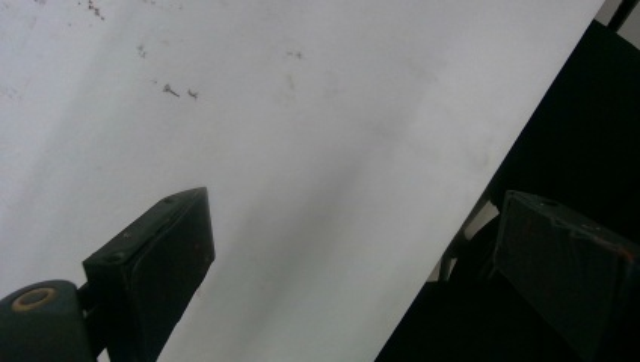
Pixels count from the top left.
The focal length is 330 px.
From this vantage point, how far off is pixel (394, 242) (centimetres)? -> ~19.6 centimetres
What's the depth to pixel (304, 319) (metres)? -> ~0.192 metres
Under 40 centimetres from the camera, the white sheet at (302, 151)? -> Yep
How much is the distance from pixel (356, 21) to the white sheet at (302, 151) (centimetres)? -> ~7.6 centimetres
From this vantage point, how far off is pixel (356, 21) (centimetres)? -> ~17.6 centimetres
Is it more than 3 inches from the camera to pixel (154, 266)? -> Nope
